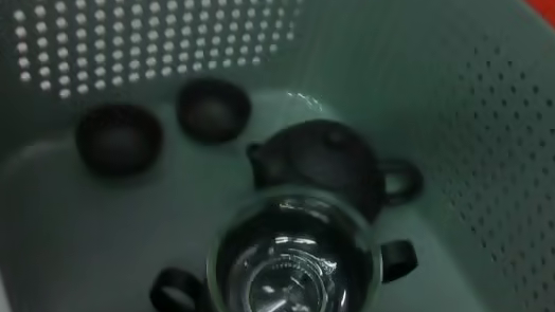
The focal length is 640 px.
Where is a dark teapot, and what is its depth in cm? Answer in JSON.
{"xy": [329, 160], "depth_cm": 37.8}
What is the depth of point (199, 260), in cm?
36.9
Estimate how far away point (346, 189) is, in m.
0.376
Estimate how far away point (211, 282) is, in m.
0.285
